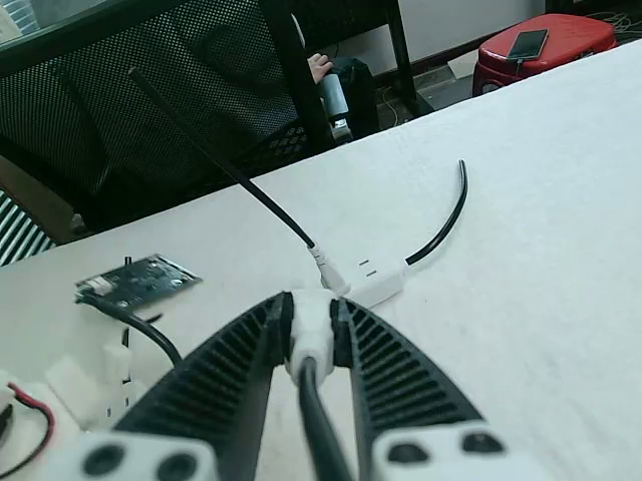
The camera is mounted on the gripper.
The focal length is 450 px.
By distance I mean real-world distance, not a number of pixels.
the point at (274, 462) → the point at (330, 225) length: 179 millimetres
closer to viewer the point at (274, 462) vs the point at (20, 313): the point at (274, 462)
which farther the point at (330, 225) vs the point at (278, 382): the point at (330, 225)
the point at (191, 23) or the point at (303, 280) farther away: the point at (191, 23)
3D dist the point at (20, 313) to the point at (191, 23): 336 millimetres
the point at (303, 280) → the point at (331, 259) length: 26 millimetres
